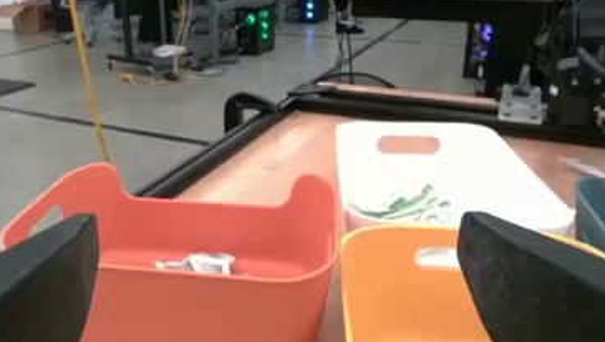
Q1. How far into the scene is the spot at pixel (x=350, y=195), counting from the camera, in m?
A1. 0.461 m.

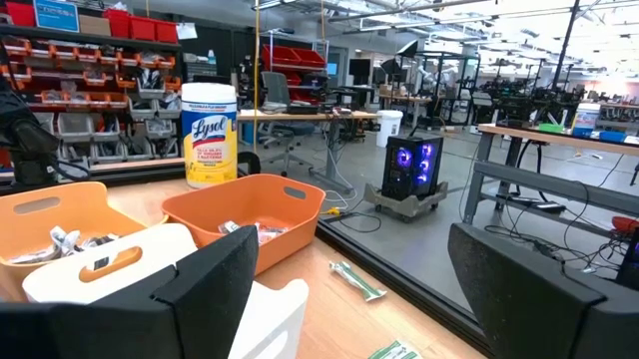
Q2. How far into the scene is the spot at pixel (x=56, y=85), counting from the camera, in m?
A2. 1.740 m.

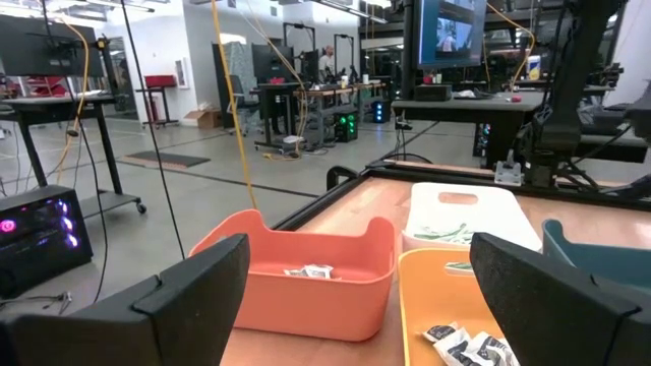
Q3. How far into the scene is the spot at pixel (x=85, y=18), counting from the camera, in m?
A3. 3.998 m.

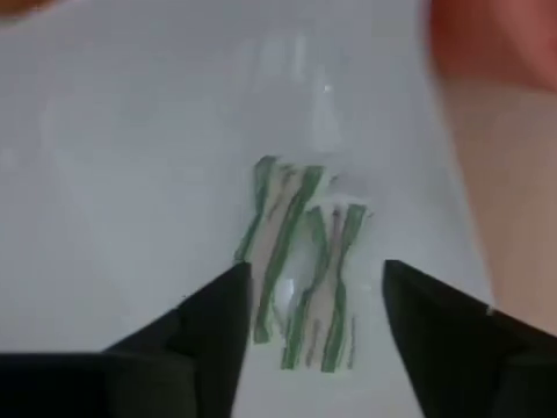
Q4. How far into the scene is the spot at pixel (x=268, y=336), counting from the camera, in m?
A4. 0.169 m.

